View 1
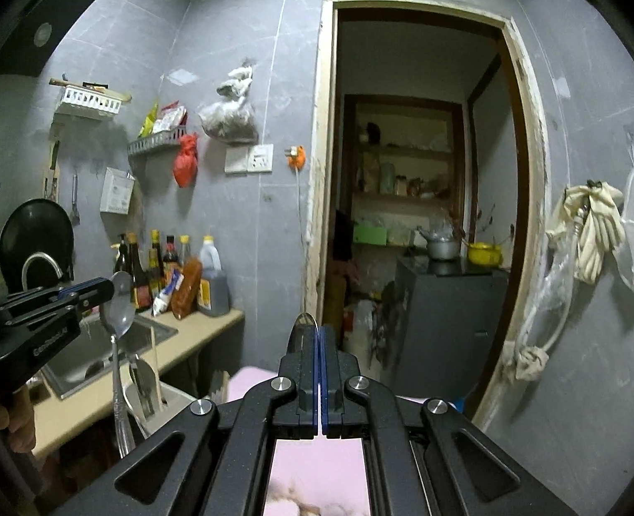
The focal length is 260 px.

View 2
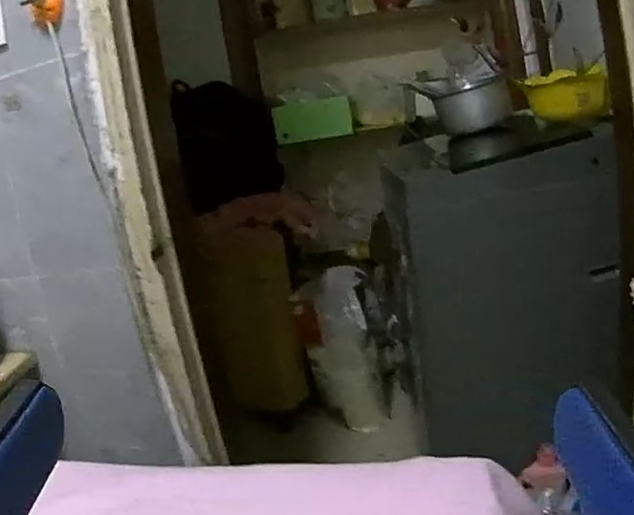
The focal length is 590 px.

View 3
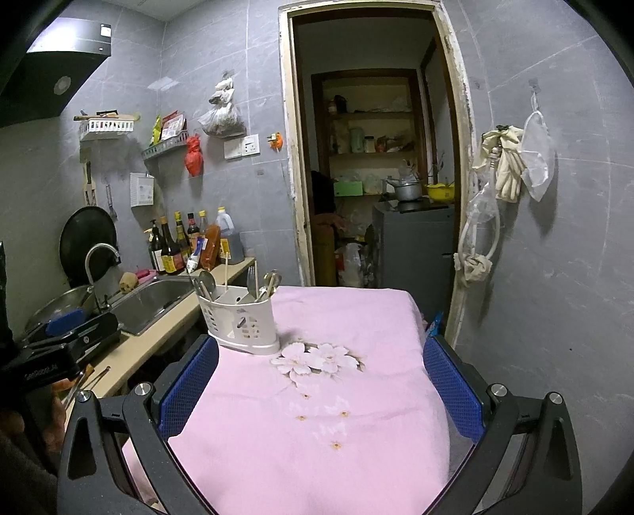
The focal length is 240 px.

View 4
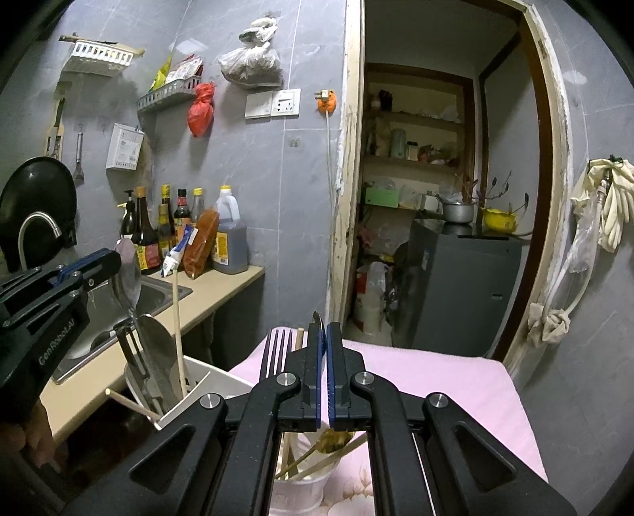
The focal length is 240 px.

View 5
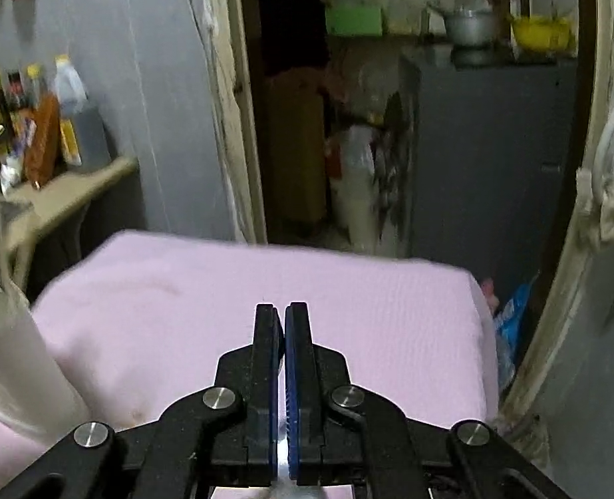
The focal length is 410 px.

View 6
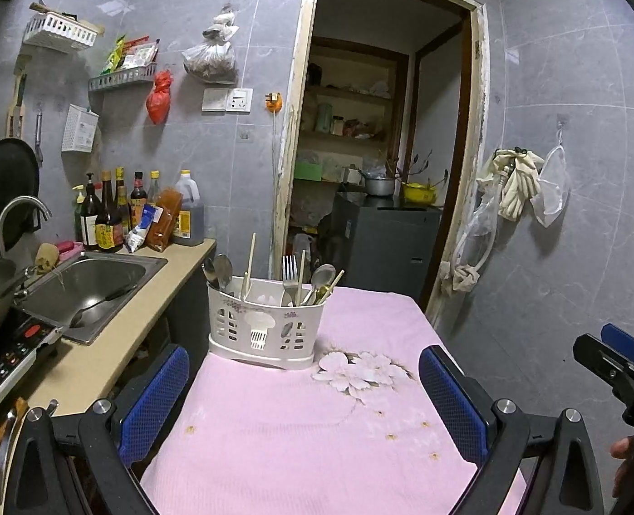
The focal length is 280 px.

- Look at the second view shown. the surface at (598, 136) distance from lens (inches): 40.5
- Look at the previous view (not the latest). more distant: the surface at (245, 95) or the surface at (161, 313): surface at (245, 95)
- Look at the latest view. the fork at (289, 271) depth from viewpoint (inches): 18.2
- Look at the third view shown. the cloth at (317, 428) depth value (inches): 12.1
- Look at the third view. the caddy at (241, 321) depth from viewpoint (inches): 18.1
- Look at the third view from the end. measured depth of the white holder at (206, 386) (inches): 7.0
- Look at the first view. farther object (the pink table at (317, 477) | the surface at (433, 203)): surface at (433, 203)
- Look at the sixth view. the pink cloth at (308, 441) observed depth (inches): 12.1
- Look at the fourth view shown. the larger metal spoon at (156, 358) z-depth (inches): 6.5
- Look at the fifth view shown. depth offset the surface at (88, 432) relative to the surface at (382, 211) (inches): -68.4
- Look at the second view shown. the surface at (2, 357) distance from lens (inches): 32.6
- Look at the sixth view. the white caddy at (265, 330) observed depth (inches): 16.1
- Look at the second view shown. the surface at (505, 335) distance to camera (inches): 44.4
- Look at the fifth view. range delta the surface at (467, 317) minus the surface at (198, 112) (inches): -13.3
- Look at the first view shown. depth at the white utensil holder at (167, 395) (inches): 10.2
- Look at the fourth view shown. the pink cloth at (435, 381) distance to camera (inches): 12.7
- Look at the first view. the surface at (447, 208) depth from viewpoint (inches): 71.2
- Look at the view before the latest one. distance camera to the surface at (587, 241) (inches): 24.0
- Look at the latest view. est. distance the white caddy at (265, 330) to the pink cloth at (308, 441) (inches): 7.0
